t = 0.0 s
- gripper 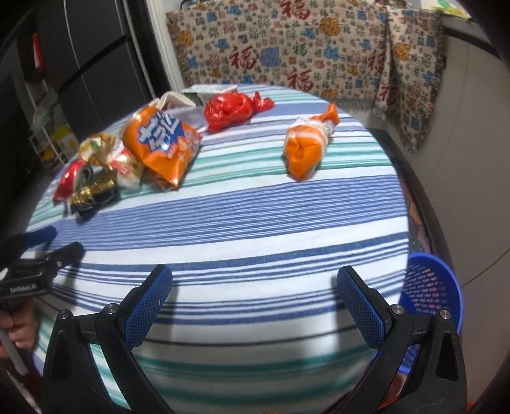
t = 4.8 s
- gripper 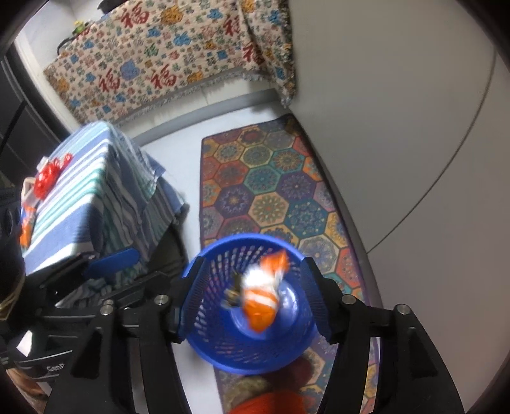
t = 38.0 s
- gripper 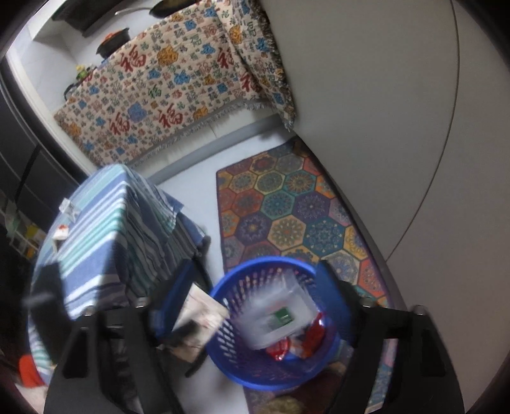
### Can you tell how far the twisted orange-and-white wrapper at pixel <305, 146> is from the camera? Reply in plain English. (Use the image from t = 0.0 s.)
The camera is 15.5 centimetres from the twisted orange-and-white wrapper at pixel <305, 146>.

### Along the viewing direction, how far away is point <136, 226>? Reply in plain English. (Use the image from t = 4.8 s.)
Roughly 33.8 centimetres.

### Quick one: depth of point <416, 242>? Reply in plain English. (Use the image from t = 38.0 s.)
Roughly 22.8 centimetres.

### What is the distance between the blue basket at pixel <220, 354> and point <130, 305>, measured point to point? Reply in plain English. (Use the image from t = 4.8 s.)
approx 27.8 centimetres

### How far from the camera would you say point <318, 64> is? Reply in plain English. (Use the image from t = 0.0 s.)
Roughly 60.4 centimetres.

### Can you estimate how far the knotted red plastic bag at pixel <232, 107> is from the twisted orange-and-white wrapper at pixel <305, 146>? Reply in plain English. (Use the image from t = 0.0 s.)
Looks like 12.8 centimetres.

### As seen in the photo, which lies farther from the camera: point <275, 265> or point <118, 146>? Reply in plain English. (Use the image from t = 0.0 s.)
Point <118, 146> is more distant.

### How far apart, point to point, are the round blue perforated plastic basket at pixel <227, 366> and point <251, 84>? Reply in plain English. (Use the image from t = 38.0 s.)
It comes to 88.9 centimetres.

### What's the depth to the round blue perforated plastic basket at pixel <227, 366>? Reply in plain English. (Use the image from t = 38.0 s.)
Its depth is about 25.5 centimetres.

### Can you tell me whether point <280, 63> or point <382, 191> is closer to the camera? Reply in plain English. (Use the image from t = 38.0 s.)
That's point <382, 191>.

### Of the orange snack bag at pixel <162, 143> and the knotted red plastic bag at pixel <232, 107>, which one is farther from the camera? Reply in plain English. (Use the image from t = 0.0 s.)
I think the knotted red plastic bag.

